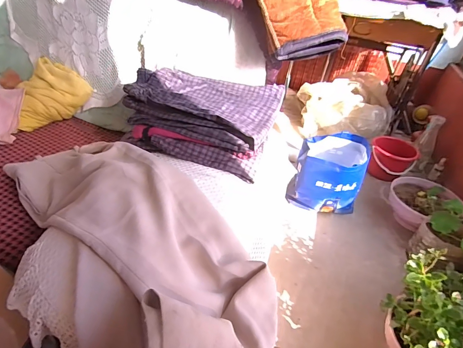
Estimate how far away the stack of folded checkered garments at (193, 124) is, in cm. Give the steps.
Edge pixels: (123, 87), (269, 132)
Actual size ≈ 33.0 cm
Size in the image = √((269 - 123)² + (132 - 87)²) = 153 px
Focal length ≈ 300 px
Depth = focal length · actual size / size in the image = 300 · 33.0 / 153 = 64.7 cm
